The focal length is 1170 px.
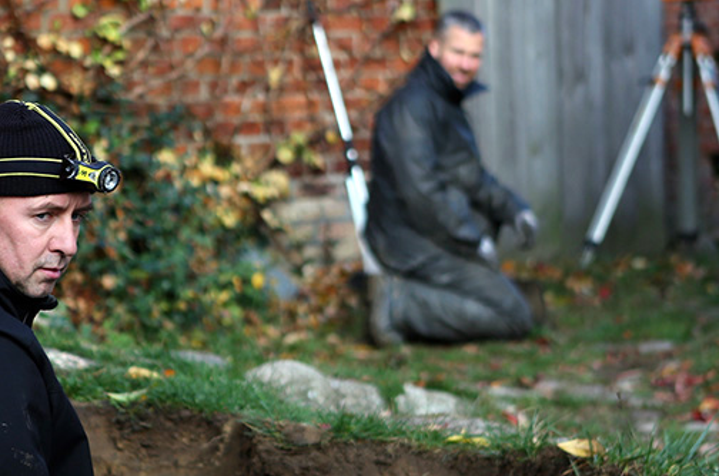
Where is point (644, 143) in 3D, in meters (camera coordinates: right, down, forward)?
(2.18, -0.72, 9.12)

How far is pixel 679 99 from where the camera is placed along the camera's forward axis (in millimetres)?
9174

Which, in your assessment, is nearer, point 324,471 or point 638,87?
point 324,471

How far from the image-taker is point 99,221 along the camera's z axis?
614cm

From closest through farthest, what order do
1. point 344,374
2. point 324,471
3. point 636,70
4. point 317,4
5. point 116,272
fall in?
point 324,471 → point 344,374 → point 116,272 → point 317,4 → point 636,70

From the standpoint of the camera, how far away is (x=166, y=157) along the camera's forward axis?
262 inches

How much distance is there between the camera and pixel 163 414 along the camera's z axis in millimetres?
3642

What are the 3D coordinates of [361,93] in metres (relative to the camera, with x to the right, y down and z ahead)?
(0.01, -0.95, 7.76)

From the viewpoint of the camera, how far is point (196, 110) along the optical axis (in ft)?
23.1

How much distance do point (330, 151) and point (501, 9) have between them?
5.74 ft

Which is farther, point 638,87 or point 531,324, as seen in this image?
point 638,87

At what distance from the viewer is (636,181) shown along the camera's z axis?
9.15 m

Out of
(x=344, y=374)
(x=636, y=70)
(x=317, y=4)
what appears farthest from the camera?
(x=636, y=70)

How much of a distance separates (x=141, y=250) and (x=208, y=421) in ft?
9.84

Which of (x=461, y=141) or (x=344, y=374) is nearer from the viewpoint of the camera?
(x=344, y=374)

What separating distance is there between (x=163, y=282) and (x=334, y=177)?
1.88m

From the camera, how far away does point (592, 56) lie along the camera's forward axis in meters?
8.89

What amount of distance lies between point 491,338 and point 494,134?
7.00ft

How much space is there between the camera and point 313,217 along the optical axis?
7561 millimetres

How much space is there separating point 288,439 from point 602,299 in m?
4.68

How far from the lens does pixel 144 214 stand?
638 centimetres

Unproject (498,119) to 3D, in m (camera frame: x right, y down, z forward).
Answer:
(0.99, -0.85, 8.44)

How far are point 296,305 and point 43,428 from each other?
4699 millimetres
